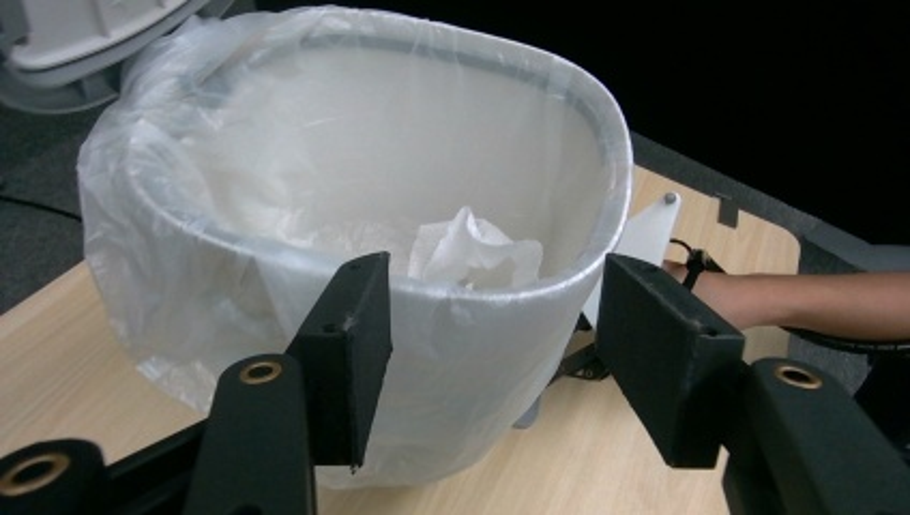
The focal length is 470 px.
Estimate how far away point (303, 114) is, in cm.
28.2
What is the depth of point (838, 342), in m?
0.356
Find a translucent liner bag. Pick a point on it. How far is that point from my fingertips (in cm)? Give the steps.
Where the fingertips would meet: pixel (494, 288), depth ~ 11.4 cm
Translucent liner bag: pixel (316, 136), depth ~ 29.3 cm
Ahead = object depth - fingertip depth = 29.3 - 11.4 = 17.9 cm
Right of the fingertips ~ -9.7 cm
Down from the fingertips ~ -8.4 cm
Straight-line distance = sqrt(ahead**2 + right**2 + down**2) = sqrt(17.9**2 + (-9.7)**2 + (-8.4)**2) = 22.0 cm
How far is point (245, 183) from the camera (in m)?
0.246
